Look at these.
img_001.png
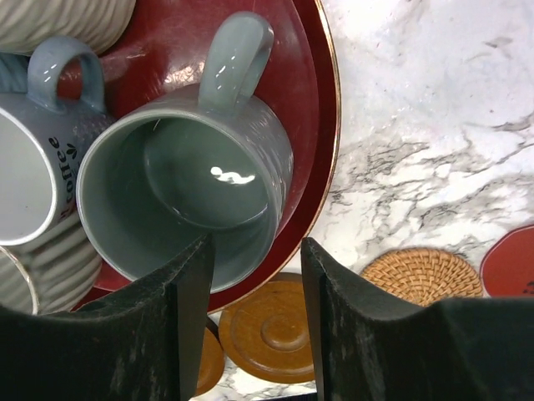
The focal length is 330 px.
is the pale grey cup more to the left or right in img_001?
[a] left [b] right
a

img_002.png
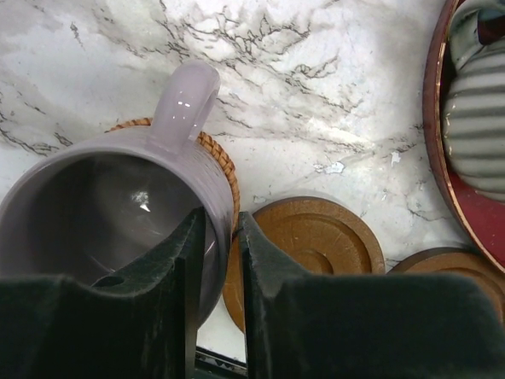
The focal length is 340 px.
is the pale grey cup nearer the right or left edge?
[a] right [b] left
a

